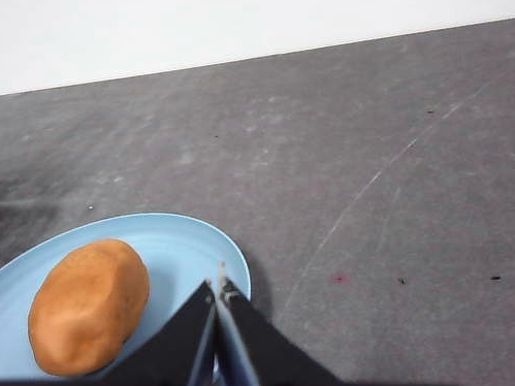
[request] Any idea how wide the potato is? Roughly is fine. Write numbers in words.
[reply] Six centimetres
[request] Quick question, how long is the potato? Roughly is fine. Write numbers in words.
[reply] Eight centimetres
